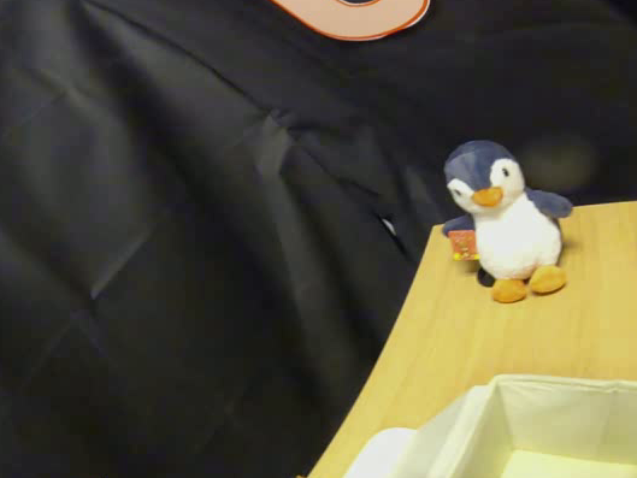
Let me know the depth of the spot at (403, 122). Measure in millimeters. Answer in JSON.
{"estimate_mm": 784}
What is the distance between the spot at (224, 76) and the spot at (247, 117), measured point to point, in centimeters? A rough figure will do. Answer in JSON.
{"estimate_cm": 13}
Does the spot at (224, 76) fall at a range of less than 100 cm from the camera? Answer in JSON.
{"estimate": true}
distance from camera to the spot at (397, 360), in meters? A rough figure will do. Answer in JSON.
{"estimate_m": 0.54}
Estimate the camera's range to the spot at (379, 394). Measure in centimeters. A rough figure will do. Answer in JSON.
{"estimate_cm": 50}
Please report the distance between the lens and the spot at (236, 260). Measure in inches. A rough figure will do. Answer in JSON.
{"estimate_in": 34}
